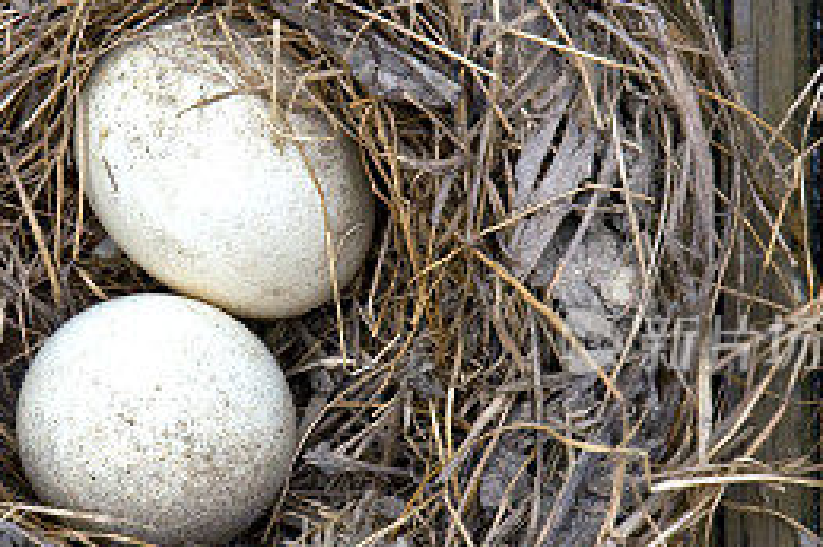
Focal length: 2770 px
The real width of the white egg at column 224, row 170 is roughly 4.3 cm.
